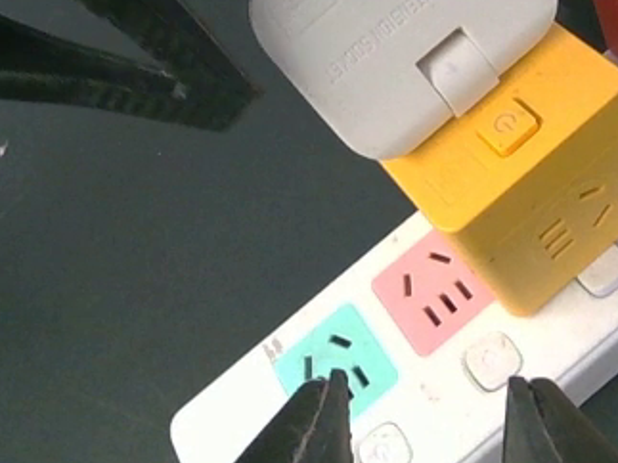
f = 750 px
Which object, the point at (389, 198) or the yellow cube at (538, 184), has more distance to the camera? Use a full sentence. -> Of the point at (389, 198) and the yellow cube at (538, 184), the camera is farther from the point at (389, 198).
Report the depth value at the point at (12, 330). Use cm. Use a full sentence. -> The distance between the lens and the point at (12, 330) is 37.5 centimetres.
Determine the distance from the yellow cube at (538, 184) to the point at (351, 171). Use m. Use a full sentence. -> Going straight from the yellow cube at (538, 184) to the point at (351, 171) covers 0.144 metres.
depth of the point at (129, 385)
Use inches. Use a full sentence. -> The point at (129, 385) is at a depth of 12.8 inches.
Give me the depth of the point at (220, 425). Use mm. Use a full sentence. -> From the viewpoint of this photo, the point at (220, 425) is 256 millimetres away.
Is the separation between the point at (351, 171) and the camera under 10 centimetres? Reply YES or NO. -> NO
